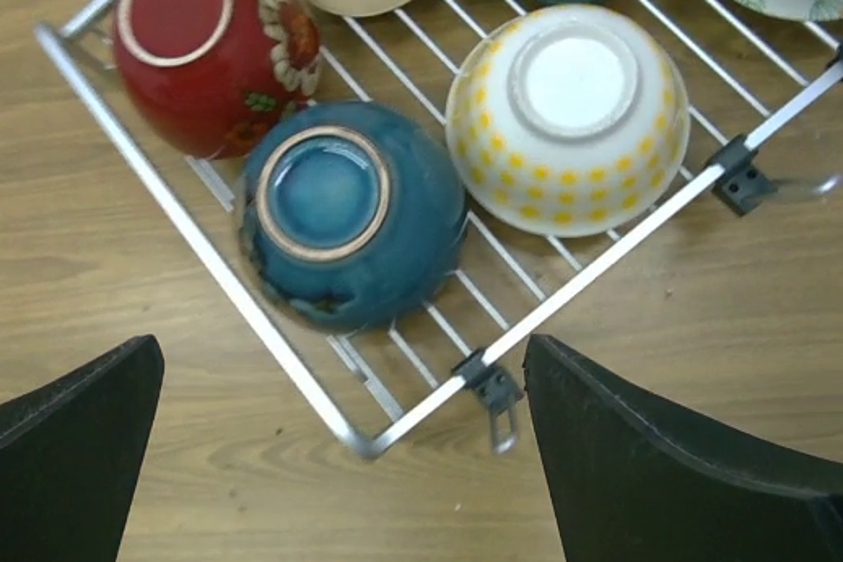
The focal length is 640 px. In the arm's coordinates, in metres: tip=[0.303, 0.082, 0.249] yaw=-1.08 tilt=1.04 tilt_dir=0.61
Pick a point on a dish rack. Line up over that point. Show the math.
Dish rack: at (202, 240)
Going straight down, the gripper lands at: (440, 361)
Error right in the image ≈ -0.102 m
Error up in the image ≈ 0.059 m
Image right, in the arm's axes = (cos(yaw), sin(yaw)) = (cos(-1.08), sin(-1.08)) = (0.471, -0.882)
Image up, in the arm's axes = (-sin(yaw), cos(yaw)) = (0.882, 0.471)
Move = error right · image right + error up · image up = -0.102 · (0.471, -0.882) + 0.059 · (0.882, 0.471) = (0.004, 0.118) m
Target = tip + move = (0.303, 0.082) + (0.004, 0.118) = (0.307, 0.200) m
Length of the move = √(0.004² + 0.118²) = 0.118 m
Already lined up (within 0.02 m)? 0.118 ≥ 0.02, so no
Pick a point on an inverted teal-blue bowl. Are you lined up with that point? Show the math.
Inverted teal-blue bowl: at (349, 212)
Going straight down, the gripper lands at: (440, 361)
Error right in the image ≈ -0.025 m
Error up in the image ≈ 0.063 m
Image right, in the arm's axes = (cos(yaw), sin(yaw)) = (cos(-1.08), sin(-1.08)) = (0.471, -0.882)
Image up, in the arm's axes = (-sin(yaw), cos(yaw)) = (0.882, 0.471)
Move = error right · image right + error up · image up = -0.025 · (0.471, -0.882) + 0.063 · (0.882, 0.471) = (0.044, 0.052) m
Target = tip + move = (0.303, 0.082) + (0.044, 0.052) = (0.347, 0.134) m
Length of the move = √(0.044² + 0.052²) = 0.068 m
Lined up (within 0.02 m)? 0.068 ≥ 0.02, so no
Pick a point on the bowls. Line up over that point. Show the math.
Bowls: at (568, 118)
Going straight down, the gripper lands at: (440, 361)
Error right in the image ≈ 0.070 m
Error up in the image ≈ 0.103 m
Image right, in the arm's axes = (cos(yaw), sin(yaw)) = (cos(-1.08), sin(-1.08)) = (0.471, -0.882)
Image up, in the arm's axes = (-sin(yaw), cos(yaw)) = (0.882, 0.471)
Move = error right · image right + error up · image up = 0.070 · (0.471, -0.882) + 0.103 · (0.882, 0.471) = (0.124, -0.013) m
Target = tip + move = (0.303, 0.082) + (0.124, -0.013) = (0.427, 0.069) m
Length of the move = √(0.124² + (-0.013)²) = 0.125 m
Already lined up (within 0.02 m)? 0.125 ≥ 0.02, so no
